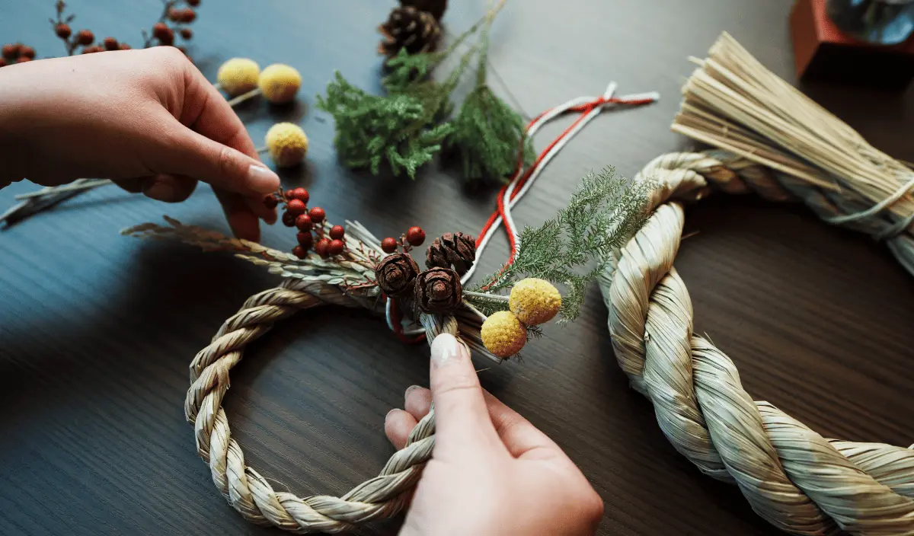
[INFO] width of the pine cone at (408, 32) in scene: 0.04 m
